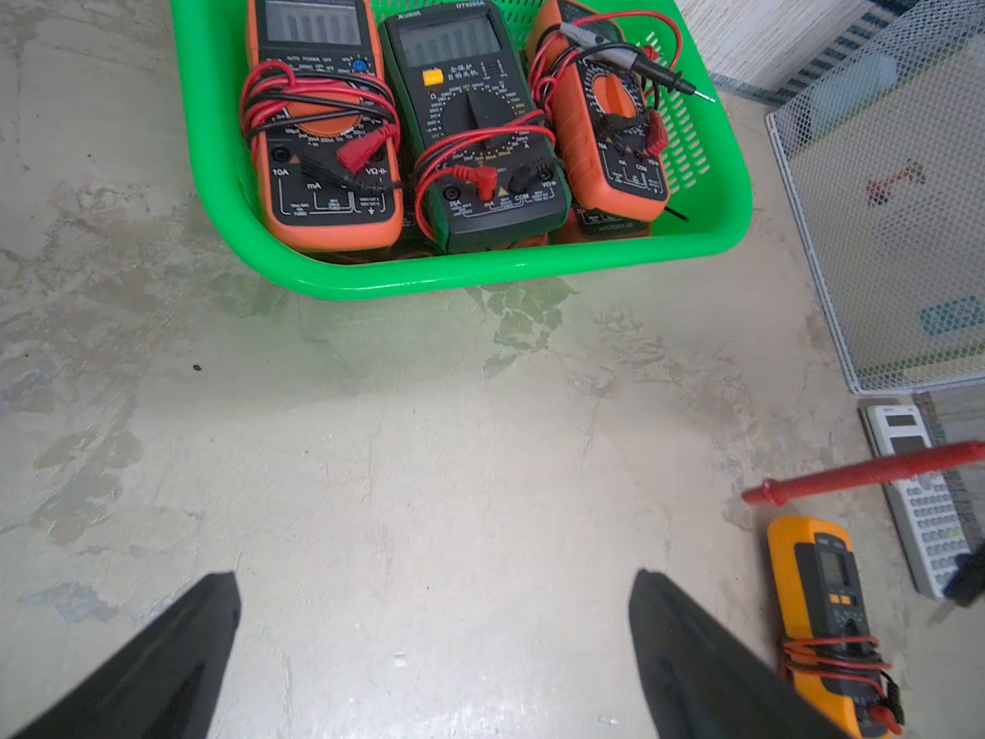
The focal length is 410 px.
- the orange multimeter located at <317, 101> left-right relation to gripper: left
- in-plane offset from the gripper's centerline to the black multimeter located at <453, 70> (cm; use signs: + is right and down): (0.8, -12.2)
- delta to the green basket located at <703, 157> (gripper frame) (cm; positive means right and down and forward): (20.6, -7.5, 29.2)
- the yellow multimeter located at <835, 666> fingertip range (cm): 35.3
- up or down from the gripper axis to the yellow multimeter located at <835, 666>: down
